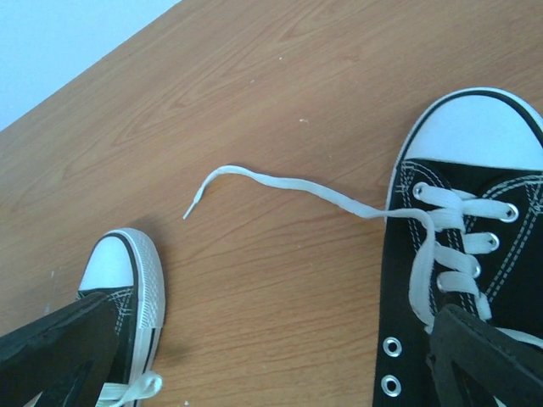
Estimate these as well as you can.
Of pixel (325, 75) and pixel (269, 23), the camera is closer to pixel (325, 75).
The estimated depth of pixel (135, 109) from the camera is 16in.
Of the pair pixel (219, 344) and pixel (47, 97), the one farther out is pixel (47, 97).
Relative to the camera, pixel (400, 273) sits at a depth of 7in.
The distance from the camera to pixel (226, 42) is 15in.
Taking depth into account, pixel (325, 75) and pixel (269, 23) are 5in apart.
